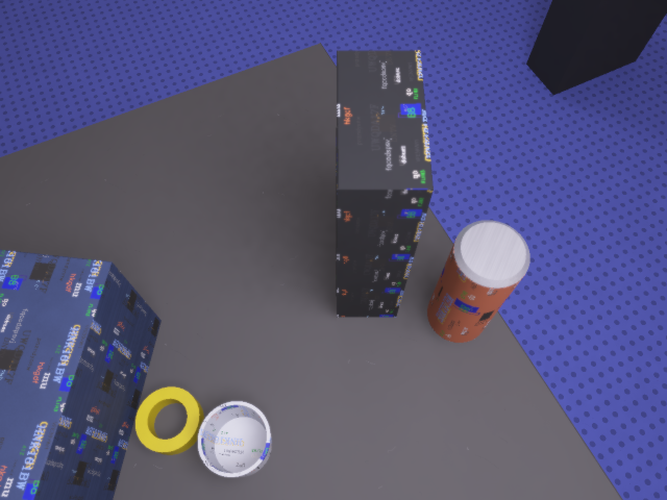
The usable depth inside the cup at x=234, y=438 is 38 mm.
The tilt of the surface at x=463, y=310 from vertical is 0°.
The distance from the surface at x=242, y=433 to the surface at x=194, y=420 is 41 mm.
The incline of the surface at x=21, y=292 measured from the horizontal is 0°.
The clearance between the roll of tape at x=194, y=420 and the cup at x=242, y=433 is 10 mm.
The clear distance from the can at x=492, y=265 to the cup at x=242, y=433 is 163 mm.
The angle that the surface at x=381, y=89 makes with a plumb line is 90°.
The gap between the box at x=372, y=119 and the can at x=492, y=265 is 28 mm.
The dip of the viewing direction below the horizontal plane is 63°.
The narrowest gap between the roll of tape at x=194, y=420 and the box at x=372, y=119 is 139 mm.
